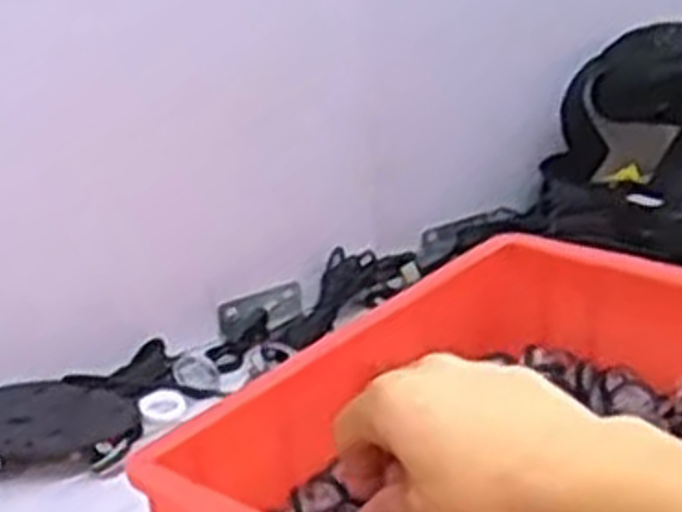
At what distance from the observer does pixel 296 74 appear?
2.497 ft

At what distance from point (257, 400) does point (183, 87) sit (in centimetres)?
25.4

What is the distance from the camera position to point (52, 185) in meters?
0.734

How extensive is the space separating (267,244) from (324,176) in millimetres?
54

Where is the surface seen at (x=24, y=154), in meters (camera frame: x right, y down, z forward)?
(-0.178, -0.056, 0.728)

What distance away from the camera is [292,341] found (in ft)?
2.375

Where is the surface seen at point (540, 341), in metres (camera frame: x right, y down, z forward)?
(0.106, 0.046, 0.673)

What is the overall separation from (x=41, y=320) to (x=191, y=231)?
0.102 metres

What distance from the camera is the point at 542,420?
0.455m

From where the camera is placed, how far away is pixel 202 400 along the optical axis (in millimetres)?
688

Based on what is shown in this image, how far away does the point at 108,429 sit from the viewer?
64.8cm

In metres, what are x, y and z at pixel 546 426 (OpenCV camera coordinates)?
(0.073, 0.061, 0.451)

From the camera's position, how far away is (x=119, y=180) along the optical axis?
0.751 m

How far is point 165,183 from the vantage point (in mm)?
758

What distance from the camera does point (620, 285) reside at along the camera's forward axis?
0.647 m
